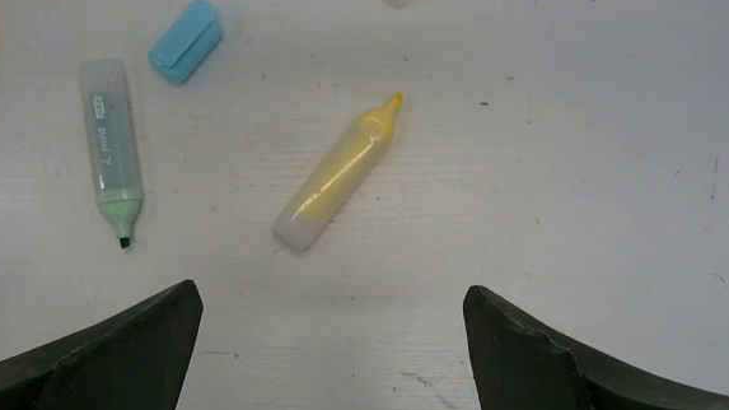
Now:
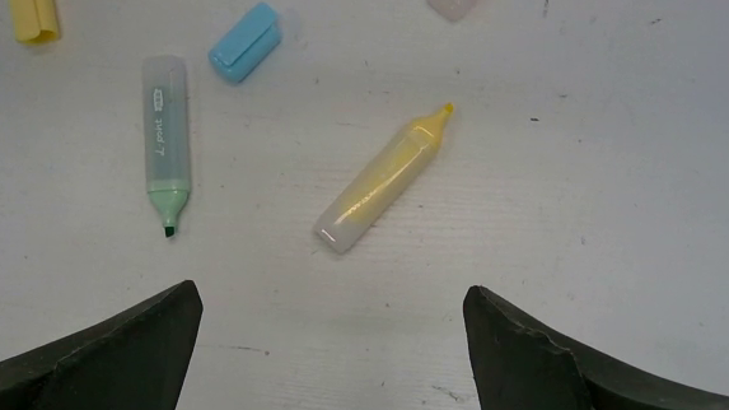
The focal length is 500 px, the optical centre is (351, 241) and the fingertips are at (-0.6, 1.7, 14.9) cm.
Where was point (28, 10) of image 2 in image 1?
out of view
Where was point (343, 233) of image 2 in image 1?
[303, 230]
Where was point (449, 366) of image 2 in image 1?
[416, 352]
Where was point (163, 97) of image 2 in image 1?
[104, 103]
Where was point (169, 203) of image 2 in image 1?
[122, 213]
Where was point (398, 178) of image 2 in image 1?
[353, 171]
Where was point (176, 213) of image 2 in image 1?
[129, 223]
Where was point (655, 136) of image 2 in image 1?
[601, 113]
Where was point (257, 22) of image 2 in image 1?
[197, 18]
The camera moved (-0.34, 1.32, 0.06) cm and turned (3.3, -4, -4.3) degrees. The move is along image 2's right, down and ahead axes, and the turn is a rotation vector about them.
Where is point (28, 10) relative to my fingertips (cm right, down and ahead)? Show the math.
Same point in image 1: out of view, so can't triangulate
Depth ≈ 28.3 cm
Right of the camera ≈ -18.6 cm
Down from the camera ≈ -13.3 cm
From the fingertips = (right, down, depth) − fingertips = (-18.6, -13.3, 28.3) − (-0.6, 1.7, 14.9) = (-18.0, -15.0, 13.4) cm
Between the fingers? no
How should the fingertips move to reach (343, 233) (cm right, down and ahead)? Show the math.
Same point in image 1: (303, 230)
Lens distortion: small
With the camera's turn undone = (303, 230) rotated by (-3.3, 4, 4.3) degrees = (338, 257)
Shift in y = 257 − 233 = 24 px
Pixels from centre = 257 − 241 = 16 px
Depth = (focal length × move down − pixels from centre × move ahead) ÷ shift = (500 × 1.32 − 16 × 0.06) ÷ 24 = (660 − 0.96) ÷ 24 = 659.04 ÷ 24 = 27.5 cm
Right of the camera = (x − centre x) × depth ÷ focal length = (343 − 351) × 27.5 ÷ 500 = -0.4 cm
Down from the camera = (y − centre y) × depth ÷ focal length = (233 − 241) × 27.5 ÷ 500 = -0.4 cm
From the fingertips = (right, down, depth) − fingertips = (-0.4, -0.4, 27.5) − (-0.6, 1.7, 14.9) = (0.2, -2.1, 12.6) cm
Between the fingers? no
